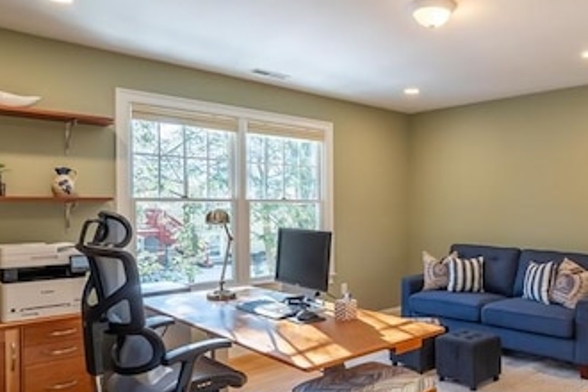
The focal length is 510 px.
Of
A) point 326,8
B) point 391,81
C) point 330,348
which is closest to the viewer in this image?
point 330,348

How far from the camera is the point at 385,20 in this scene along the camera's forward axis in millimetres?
3089

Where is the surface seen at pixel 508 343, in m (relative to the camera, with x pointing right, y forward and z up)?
(1.80, 3.92, -1.23)

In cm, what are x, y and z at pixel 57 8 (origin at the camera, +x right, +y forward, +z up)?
(-130, 328, 106)

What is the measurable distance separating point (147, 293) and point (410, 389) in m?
2.29

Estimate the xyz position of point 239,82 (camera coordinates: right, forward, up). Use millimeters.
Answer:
(-431, 4716, 988)

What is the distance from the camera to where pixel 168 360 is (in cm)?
228

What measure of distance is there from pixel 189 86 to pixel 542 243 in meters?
3.57

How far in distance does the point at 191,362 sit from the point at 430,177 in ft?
13.7

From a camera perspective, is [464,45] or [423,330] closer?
[423,330]

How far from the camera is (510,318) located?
3.90m

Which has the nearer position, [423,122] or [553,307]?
[553,307]

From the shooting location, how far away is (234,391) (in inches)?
147

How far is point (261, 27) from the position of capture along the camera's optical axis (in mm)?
3371

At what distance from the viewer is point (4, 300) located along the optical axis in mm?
3313

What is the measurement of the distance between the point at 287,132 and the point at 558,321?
2972 millimetres

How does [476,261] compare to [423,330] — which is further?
[476,261]

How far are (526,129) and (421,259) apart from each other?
2011mm

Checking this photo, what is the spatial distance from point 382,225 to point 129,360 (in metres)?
3.85

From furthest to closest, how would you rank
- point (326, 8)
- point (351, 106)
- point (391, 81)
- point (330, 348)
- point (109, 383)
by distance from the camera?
point (351, 106) → point (391, 81) → point (326, 8) → point (109, 383) → point (330, 348)

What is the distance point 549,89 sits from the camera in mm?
4631

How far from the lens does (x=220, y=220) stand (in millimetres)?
3198

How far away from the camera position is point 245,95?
4746 mm
